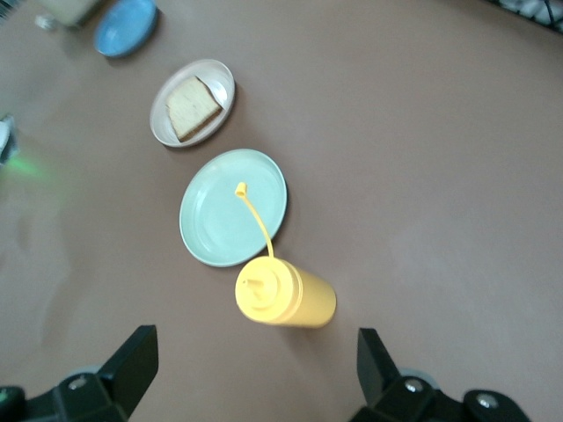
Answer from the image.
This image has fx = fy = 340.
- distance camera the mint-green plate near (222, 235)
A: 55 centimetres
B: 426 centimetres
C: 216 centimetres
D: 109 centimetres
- A
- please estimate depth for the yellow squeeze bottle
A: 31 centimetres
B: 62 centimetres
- A
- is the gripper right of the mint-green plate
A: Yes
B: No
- A
